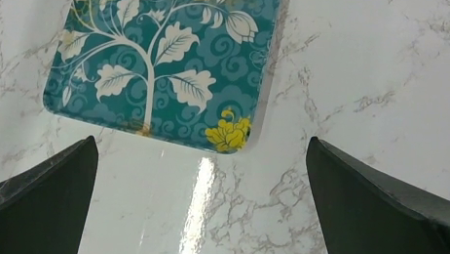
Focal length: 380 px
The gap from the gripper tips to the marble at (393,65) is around twenty-eight centimetres.
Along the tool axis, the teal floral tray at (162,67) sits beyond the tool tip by twenty-three centimetres.
